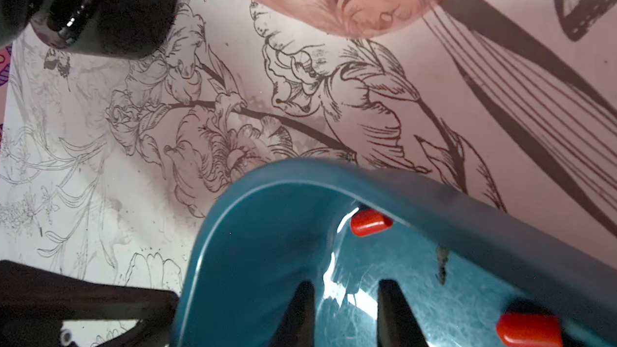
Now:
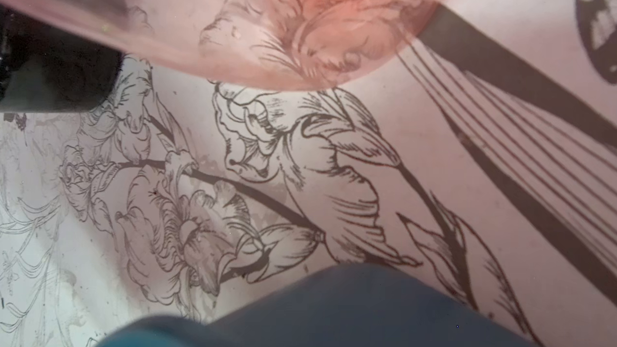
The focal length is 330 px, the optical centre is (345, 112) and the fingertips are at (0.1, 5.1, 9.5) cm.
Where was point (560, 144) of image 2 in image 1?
[535, 83]
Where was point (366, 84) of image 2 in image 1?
[396, 39]
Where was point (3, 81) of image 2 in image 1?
[81, 27]
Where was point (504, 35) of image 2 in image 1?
[503, 5]
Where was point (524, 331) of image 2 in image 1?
[501, 210]
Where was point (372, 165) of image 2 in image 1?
[397, 100]
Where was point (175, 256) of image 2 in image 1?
[222, 179]
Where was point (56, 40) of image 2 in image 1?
out of view
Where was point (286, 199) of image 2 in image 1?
[324, 128]
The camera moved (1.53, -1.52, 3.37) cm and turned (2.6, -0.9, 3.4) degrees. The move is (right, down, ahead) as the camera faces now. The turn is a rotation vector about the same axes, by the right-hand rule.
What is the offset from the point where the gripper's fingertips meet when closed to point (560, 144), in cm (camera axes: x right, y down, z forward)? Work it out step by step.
Match in image 1: (535, 83)
Lens distortion: small, but non-square pixels can throw off triangulation
Depth by eye ≈ 7.8 cm
Right of the camera = (x − centre x) × depth / focal length = (560 − 345) × 7.8 / 330 = 5.1 cm
Down from the camera = (y − centre y) × depth / focal length = (144 − 112) × 7.8 / 330 = 0.8 cm
From the fingertips = (right, down, depth) − fingertips = (5.1, 0.8, 7.8) − (0.1, 5.1, 9.5) = (5.0, -4.3, -1.7) cm
Between the fingers? no
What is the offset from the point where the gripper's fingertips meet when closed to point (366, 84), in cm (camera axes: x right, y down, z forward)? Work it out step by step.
Match in image 1: (396, 39)
Lens distortion: small, but non-square pixels can throw off triangulation
Depth by eye ≈ 10.5 cm
Right of the camera = (x − centre x) × depth / focal length = (366 − 345) × 10.5 / 330 = 0.7 cm
Down from the camera = (y − centre y) × depth / focal length = (84 − 112) × 10.5 / 330 = -0.9 cm
From the fingertips = (right, down, depth) − fingertips = (0.7, -0.9, 10.5) − (0.1, 5.1, 9.5) = (0.6, -6.0, 1.0) cm
Between the fingers? no
